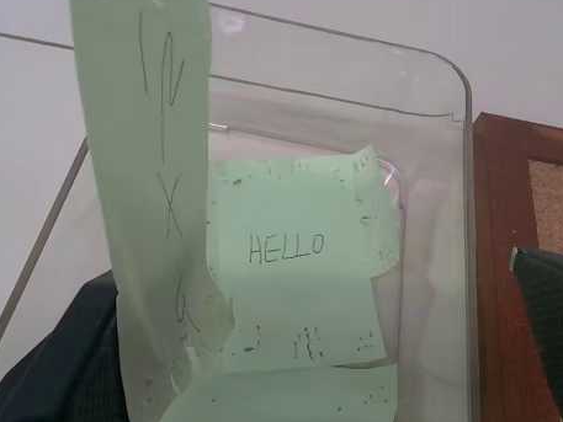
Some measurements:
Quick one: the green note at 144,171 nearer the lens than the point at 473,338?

yes

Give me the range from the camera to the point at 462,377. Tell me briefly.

Roughly 0.153 m.

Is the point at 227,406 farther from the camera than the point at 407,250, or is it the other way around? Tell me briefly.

the point at 407,250

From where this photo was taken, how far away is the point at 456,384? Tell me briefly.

0.152 m or so.

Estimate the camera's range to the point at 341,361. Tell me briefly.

0.157 m from the camera.

